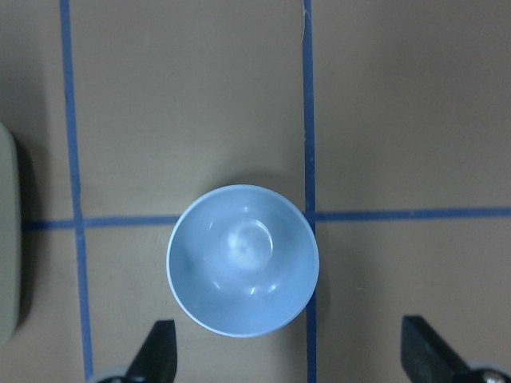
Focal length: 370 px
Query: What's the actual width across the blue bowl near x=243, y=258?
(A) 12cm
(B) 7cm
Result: A
